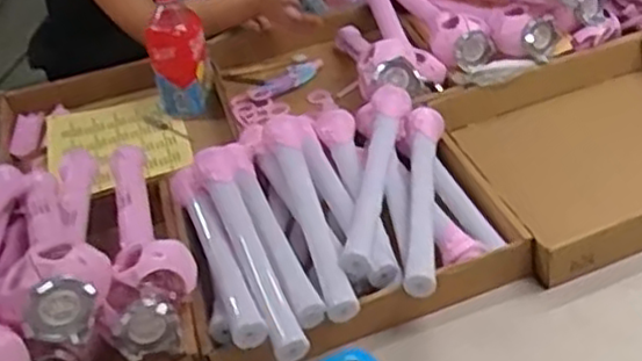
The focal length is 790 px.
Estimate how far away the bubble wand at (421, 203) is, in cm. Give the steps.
Endpoints: (426, 107), (421, 299)
Real size ≈ 23.1 cm
Apparent size = √((426 − 421)² + (299 − 107)²) = 192 px
Distance = focal length × real size / apparent size = 790 × 23.1 / 192 = 95.0 cm
